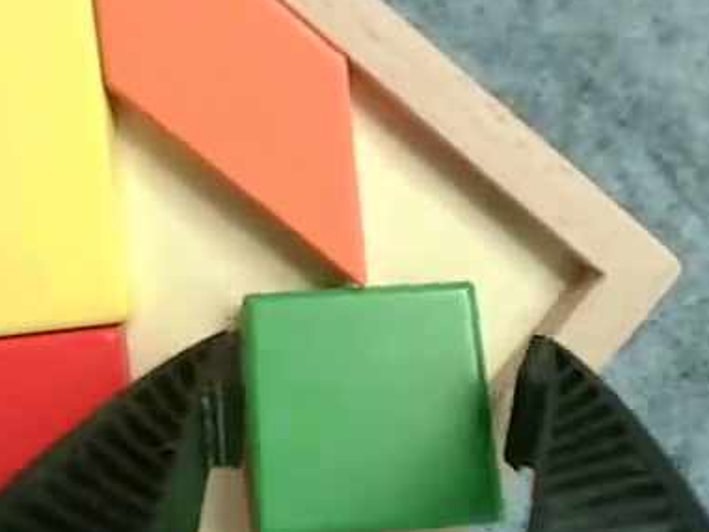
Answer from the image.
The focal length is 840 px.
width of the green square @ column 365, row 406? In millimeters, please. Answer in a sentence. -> The width of the green square @ column 365, row 406 is 35 mm.
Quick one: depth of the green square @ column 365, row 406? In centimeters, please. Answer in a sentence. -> The estimated depth of the green square @ column 365, row 406 from the camera is 11.9 cm.
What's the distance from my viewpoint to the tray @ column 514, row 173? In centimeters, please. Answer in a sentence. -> The tray @ column 514, row 173 has a depth from the camera of 12.8 cm.
